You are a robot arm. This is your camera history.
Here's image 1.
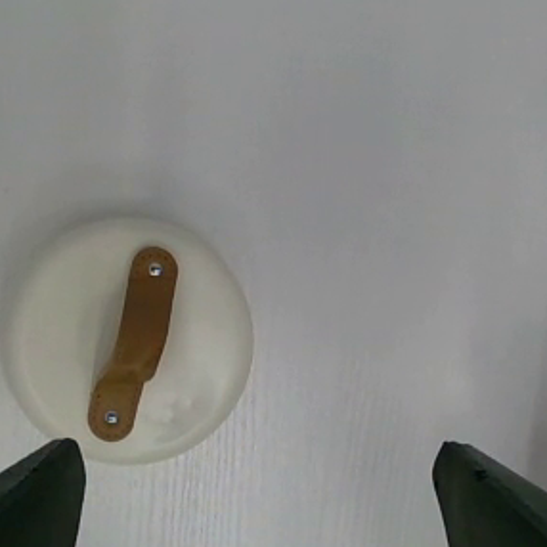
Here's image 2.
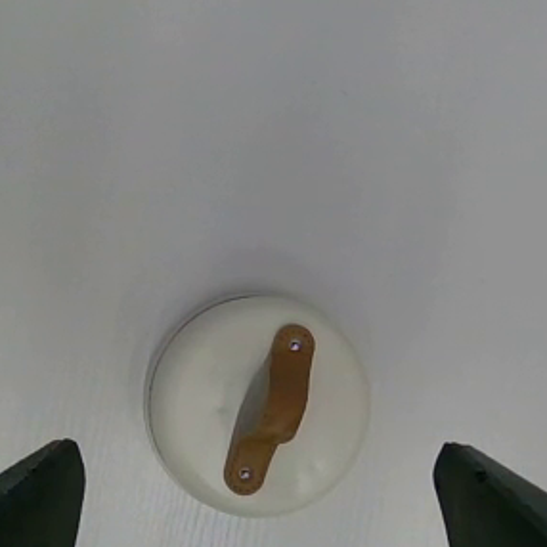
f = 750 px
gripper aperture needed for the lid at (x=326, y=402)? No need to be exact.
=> 0.11 metres
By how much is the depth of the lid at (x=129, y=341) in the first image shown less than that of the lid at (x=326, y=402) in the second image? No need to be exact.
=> 0.07 metres
